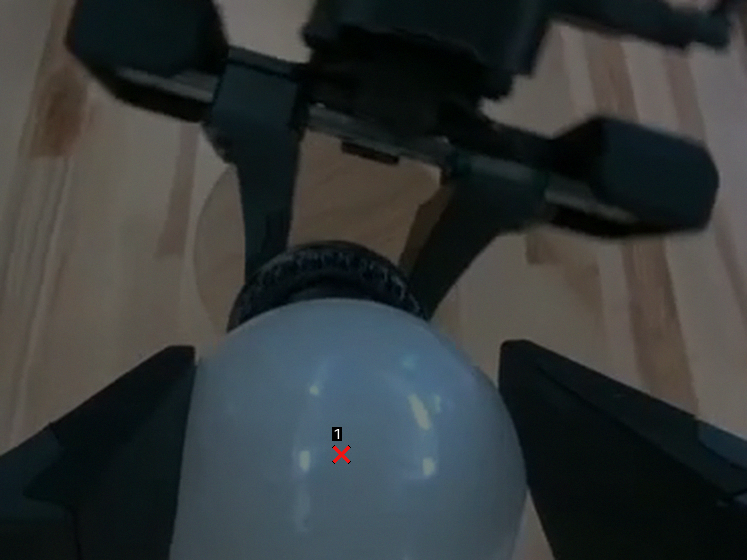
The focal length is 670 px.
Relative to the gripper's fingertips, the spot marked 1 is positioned 1 centimeter to the left, 0 centimeters down and 2 centimeters back.
